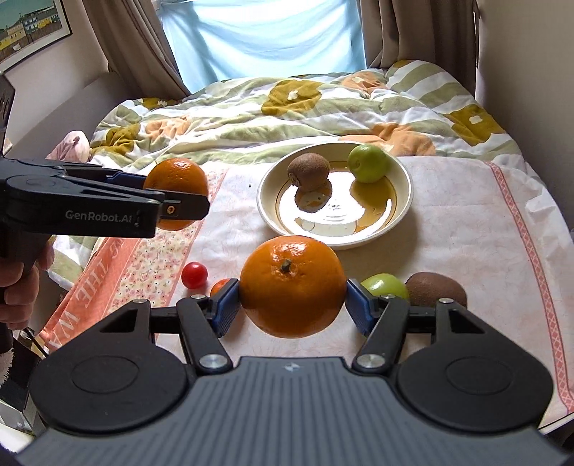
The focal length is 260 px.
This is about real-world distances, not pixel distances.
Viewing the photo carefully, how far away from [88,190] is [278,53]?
160.3cm

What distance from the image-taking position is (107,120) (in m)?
1.149

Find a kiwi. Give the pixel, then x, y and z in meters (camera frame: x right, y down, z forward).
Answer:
[309, 171], at (0.025, -0.065, 0.353)

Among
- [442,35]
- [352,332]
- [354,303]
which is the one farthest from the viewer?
[442,35]

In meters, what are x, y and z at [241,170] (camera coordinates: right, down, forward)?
(-0.085, -0.090, 0.465)

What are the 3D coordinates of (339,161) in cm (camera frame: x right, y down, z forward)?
(7.8, -9.2, 41.0)

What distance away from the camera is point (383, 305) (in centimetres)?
9.7

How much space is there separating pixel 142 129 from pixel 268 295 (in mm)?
1256

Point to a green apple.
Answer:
[368, 163]

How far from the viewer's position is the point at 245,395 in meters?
0.046

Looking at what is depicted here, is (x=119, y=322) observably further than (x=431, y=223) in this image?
No

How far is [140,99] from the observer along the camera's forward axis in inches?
52.02

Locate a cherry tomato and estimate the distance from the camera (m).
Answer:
(194,275), 0.299 m

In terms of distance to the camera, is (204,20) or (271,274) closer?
(271,274)

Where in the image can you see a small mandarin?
(220, 286)

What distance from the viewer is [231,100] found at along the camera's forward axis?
116.8 cm

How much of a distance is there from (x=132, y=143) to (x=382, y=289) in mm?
1205

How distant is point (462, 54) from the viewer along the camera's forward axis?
3.177ft

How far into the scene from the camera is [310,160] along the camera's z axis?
0.362m

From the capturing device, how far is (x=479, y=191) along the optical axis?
0.322 m

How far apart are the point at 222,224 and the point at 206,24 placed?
1548mm
